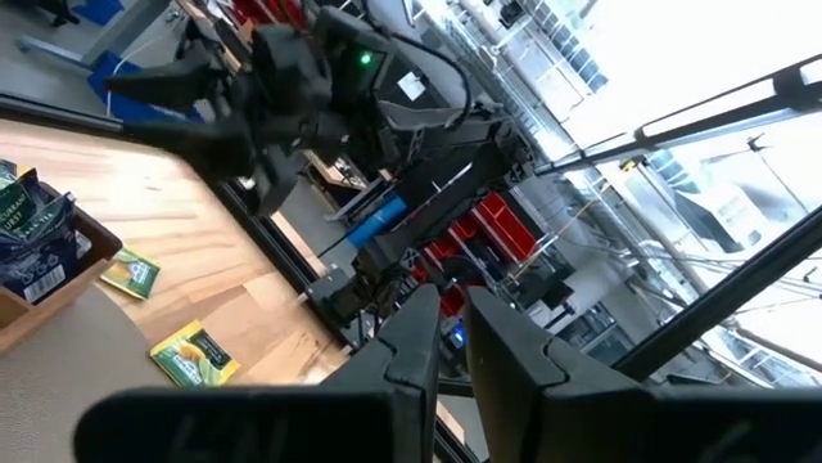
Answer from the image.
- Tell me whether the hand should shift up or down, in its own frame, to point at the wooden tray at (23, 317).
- Move down.
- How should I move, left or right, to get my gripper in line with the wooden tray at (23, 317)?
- Left, that's it.
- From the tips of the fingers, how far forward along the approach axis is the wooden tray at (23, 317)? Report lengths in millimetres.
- 108 millimetres in the pointing direction.
